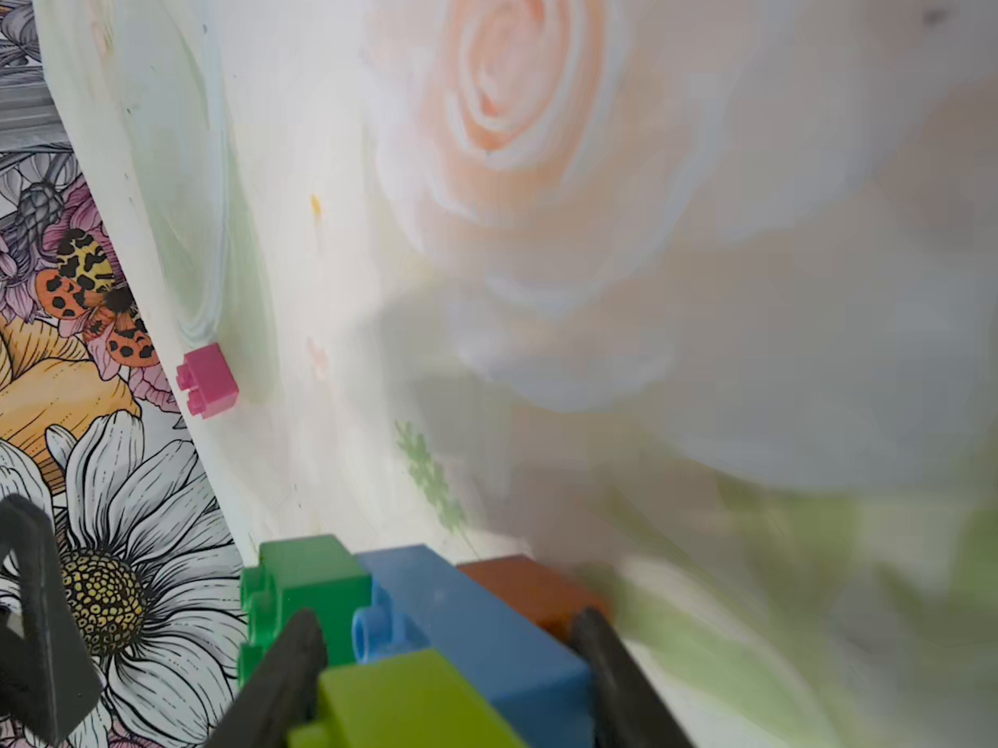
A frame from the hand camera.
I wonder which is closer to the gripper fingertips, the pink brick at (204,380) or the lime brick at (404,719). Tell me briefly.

Go with the lime brick.

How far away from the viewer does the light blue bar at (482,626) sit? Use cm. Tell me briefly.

The light blue bar at (482,626) sits about 8.9 cm away.

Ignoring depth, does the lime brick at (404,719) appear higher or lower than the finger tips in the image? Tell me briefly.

In the image, the lime brick at (404,719) appears lower than the finger tips.

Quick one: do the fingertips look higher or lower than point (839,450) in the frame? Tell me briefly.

The fingertips are lower in the frame.

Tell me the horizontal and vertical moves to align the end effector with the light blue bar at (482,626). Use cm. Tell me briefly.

0.6 cm to the right and 0.6 cm up.

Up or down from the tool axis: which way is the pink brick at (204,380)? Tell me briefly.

Shift down.

